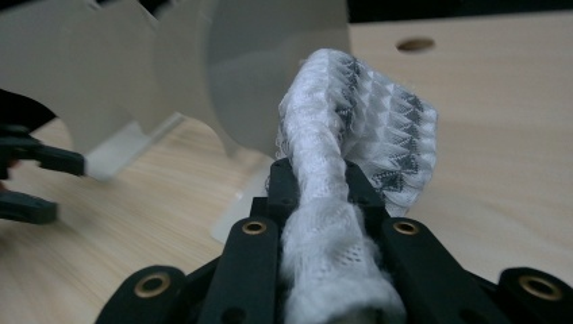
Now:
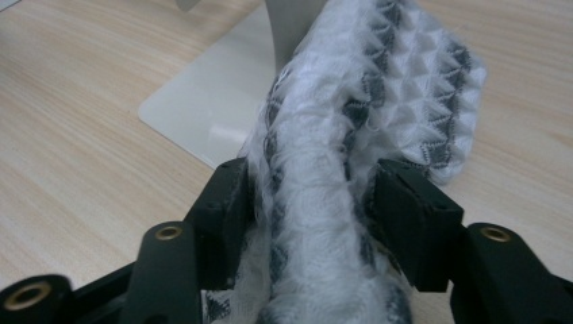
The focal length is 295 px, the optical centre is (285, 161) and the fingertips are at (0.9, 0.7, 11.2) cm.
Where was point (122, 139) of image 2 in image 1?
[200, 246]
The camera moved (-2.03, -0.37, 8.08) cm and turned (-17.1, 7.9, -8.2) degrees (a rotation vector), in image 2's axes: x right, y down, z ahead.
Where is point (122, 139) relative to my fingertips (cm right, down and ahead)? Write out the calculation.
Same point in image 1: (200, 246)
Lens distortion: small
Corrected for the turn = (200, 246) rotated by (17.1, -7.9, 8.2) degrees = (152, 142)
Shift in x = 152 - 122 = 30 px
Pixels from centre = 152 - 285 = -133 px
Depth = (focal length * move right - pixels from centre * move ahead) / shift = (295 * (-2.03) - (-133) * 8.08) / 30 = (-598.85 - (-1074.64)) / 30 = 475.79 / 30 = 15.9 cm
Right of the camera = (x - centre x) * depth / focal length = (122 - 285) * 15.9 / 295 = -8.8 cm
Down from the camera = (y - centre y) * depth / focal length = (139 - 161) * 15.9 / 295 = -1.2 cm
From the fingertips = (right, down, depth) - fingertips = (-8.8, -1.2, 15.9) - (0.9, 0.7, 11.2) = (-9.7, -1.9, 4.7) cm
Between the fingers? no
